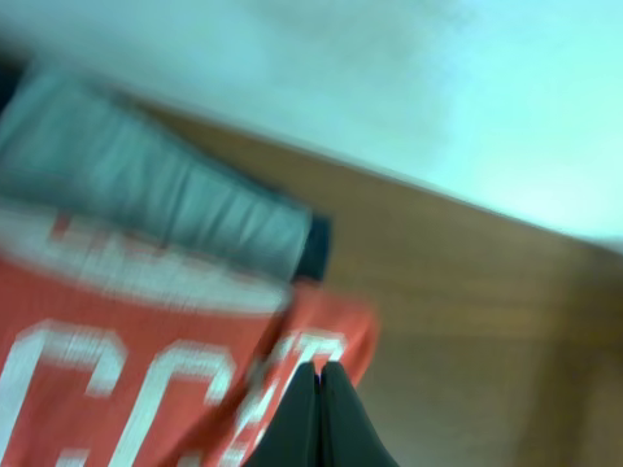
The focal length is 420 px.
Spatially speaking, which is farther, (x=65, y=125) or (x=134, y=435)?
(x=65, y=125)

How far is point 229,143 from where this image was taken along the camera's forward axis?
0.323 m

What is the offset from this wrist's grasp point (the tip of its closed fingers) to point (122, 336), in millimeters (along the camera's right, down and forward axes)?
(-65, 1, 47)

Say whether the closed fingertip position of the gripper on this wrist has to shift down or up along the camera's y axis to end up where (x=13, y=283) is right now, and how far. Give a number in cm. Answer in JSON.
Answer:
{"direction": "up", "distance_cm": 1.9}

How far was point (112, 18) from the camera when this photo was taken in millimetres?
224

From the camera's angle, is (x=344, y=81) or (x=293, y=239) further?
(x=344, y=81)

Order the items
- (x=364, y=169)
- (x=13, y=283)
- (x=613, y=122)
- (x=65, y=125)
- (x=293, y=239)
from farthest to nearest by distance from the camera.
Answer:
1. (x=364, y=169)
2. (x=613, y=122)
3. (x=293, y=239)
4. (x=65, y=125)
5. (x=13, y=283)

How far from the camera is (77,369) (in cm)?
13.6

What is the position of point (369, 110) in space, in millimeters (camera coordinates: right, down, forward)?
(42, -88, 303)

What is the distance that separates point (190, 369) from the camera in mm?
152

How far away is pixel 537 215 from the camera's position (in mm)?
523

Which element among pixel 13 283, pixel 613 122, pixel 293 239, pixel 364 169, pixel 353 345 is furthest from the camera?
pixel 364 169

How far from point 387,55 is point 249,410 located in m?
0.202

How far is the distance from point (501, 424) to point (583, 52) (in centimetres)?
36.4

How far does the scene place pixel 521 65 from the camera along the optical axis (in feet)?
0.810

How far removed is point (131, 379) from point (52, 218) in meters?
0.062

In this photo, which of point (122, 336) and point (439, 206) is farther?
point (439, 206)

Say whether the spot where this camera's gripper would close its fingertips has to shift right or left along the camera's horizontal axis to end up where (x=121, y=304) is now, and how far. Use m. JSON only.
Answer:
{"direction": "left", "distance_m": 0.066}

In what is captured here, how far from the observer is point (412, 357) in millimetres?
380

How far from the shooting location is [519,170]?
0.393 m

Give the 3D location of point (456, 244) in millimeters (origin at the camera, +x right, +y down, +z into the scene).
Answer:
(157, 12, 452)

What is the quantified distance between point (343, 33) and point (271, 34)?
0.039 metres

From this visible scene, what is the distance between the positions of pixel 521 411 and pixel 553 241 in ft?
0.804

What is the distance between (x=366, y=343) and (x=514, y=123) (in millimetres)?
211

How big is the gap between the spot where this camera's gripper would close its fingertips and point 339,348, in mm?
108

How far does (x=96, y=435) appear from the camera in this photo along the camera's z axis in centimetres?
14.0

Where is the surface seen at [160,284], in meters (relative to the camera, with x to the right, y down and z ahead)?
(-0.055, 0.019, 0.154)
